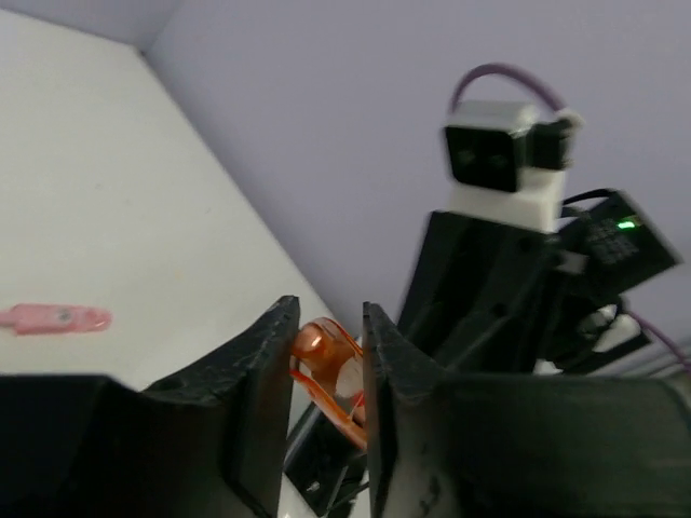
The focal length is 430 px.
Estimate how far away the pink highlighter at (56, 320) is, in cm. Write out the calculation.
Actual size ≈ 2.6 cm
Edges: (56, 304), (56, 332)
Size in the image = 332 - 304 = 28 px
Depth = focal length × actual size / size in the image = 430 × 2.6 / 28 = 39.9 cm
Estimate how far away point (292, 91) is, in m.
0.765
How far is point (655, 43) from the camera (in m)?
0.572
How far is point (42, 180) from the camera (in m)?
0.470
